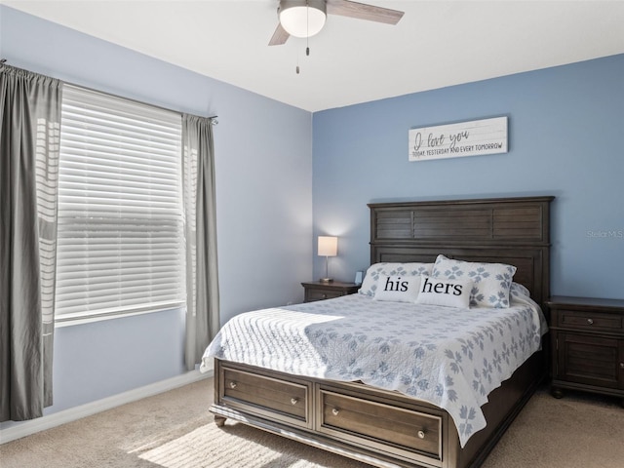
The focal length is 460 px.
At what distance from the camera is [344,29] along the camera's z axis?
3.26 meters

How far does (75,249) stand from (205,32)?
1.79 m

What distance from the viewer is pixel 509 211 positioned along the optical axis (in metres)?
4.16

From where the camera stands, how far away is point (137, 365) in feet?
12.0

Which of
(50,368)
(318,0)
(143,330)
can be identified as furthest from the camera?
(143,330)

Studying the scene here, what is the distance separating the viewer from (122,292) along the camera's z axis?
11.7 feet

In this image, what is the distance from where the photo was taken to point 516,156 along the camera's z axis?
166 inches

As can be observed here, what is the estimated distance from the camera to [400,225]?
4.77m

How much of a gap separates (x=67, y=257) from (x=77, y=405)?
1037mm

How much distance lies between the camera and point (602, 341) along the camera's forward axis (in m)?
3.42

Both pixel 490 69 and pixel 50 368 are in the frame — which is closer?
pixel 50 368

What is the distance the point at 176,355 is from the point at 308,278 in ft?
6.44

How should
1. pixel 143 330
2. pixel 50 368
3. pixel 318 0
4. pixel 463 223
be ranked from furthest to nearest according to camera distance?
pixel 463 223, pixel 143 330, pixel 50 368, pixel 318 0

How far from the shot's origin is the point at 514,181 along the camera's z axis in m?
4.22

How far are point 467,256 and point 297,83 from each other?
2305 millimetres

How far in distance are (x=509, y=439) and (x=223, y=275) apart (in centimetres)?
270

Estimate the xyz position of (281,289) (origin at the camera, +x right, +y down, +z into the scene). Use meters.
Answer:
(-0.34, 0.60, 5.07)

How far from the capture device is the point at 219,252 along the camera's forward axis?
4.34 m

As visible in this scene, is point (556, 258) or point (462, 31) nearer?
point (462, 31)

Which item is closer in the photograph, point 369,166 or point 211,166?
point 211,166

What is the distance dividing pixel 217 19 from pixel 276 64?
891 millimetres

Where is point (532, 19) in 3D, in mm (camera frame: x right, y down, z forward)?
(1472, -1433, 3098)

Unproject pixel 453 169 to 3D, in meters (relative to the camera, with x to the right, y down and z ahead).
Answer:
(1.39, -0.63, 4.55)
